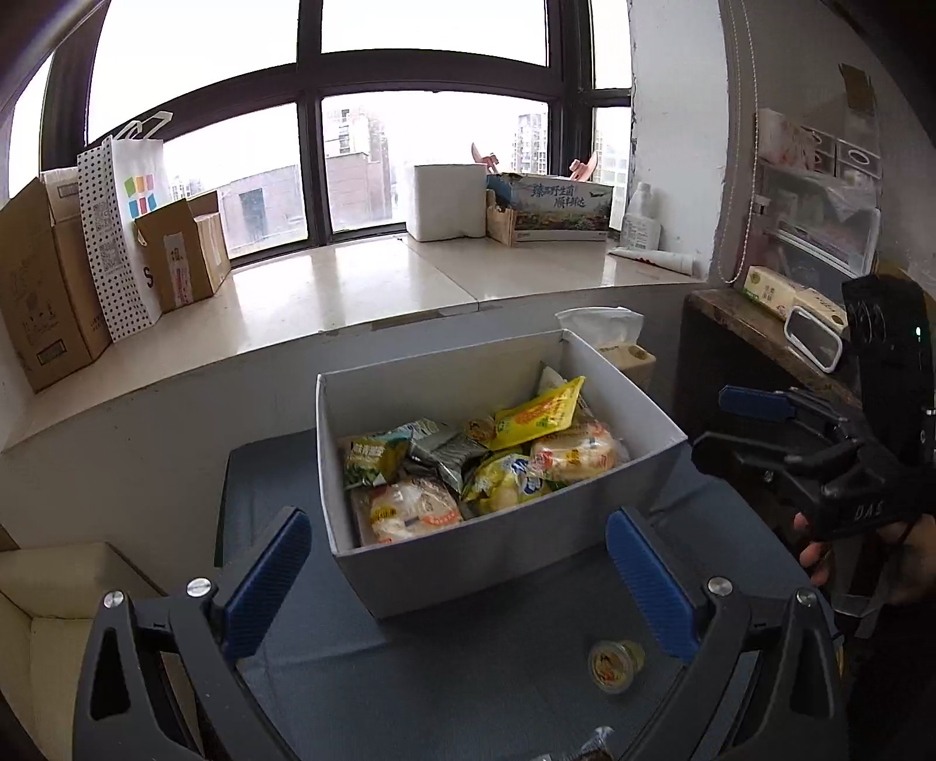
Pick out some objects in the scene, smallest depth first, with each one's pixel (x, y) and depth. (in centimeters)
1. packaged bread: [408, 508], 28.7 cm
2. green snack packet: [373, 460], 29.8 cm
3. packaged bread: [585, 450], 30.2 cm
4. yellow snack packet: [553, 411], 34.2 cm
5. white foam box: [455, 386], 39.8 cm
6. brown cardboard box: [186, 257], 49.1 cm
7. white tube: [682, 263], 61.9 cm
8. white plastic bottle: [639, 230], 68.5 cm
9. white foam box: [446, 201], 69.3 cm

